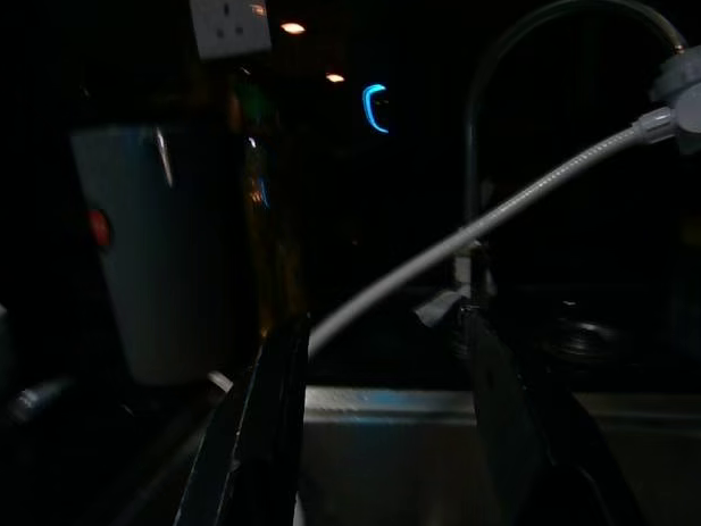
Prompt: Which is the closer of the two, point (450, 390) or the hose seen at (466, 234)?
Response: hose seen at (466, 234)

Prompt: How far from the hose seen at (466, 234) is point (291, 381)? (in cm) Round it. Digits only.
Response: 27

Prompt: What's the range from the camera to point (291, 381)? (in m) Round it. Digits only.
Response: 0.08

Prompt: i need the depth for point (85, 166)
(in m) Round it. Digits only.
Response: 0.40

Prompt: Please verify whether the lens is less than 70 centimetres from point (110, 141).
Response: yes

